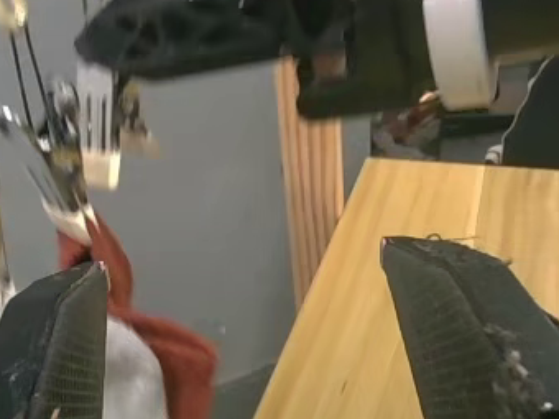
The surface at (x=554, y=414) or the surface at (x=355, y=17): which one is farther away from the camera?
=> The surface at (x=355, y=17).
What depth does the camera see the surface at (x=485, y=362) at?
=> Approximately 0.073 meters.
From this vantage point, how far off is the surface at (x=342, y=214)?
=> Approximately 0.501 meters.
